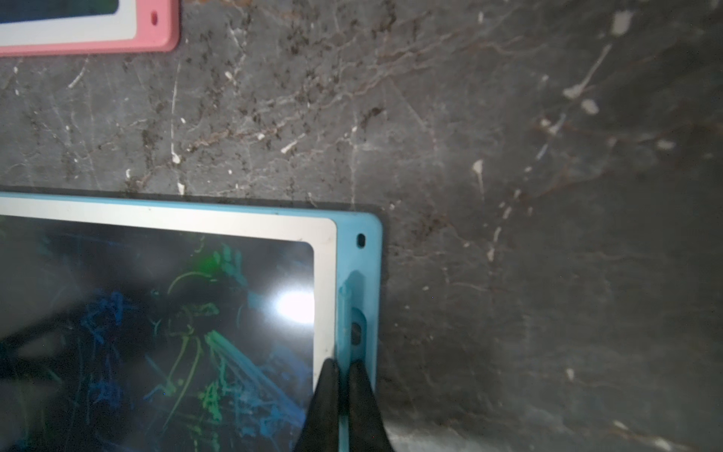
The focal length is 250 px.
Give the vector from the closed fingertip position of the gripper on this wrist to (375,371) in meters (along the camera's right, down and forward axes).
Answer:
(0.009, 0.001, 0.001)

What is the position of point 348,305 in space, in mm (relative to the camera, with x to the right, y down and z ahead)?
(-1, 26, 90)

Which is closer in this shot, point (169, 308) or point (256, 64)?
point (256, 64)

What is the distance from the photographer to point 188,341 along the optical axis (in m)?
0.114

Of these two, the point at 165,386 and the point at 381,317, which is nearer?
the point at 381,317

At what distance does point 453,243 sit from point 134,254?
137 mm

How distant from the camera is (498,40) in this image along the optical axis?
75 millimetres

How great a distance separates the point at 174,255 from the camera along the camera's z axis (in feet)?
0.360

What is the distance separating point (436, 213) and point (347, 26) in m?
0.066

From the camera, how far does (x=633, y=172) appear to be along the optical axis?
7.2 centimetres

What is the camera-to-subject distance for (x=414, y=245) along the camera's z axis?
0.290ft

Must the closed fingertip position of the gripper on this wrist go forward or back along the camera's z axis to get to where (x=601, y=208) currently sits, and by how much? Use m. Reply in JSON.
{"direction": "back", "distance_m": 0.021}

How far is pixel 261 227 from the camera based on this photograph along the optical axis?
0.097m

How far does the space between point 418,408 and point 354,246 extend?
0.206 feet

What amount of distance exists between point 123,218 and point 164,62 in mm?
66

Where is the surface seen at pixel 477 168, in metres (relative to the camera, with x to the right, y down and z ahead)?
(0.040, -0.017, 0.081)

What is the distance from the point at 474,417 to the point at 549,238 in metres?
0.064

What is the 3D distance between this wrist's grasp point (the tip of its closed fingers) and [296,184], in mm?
69

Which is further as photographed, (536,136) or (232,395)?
(232,395)

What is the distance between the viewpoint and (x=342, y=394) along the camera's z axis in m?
0.089

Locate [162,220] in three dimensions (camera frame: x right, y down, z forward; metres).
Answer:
(-0.081, -0.002, 0.109)

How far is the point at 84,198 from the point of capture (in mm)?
121

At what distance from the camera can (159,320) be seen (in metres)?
0.117

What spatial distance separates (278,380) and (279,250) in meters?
0.052

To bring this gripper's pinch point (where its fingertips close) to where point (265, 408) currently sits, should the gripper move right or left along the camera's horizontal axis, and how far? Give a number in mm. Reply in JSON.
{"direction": "left", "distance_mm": 38}
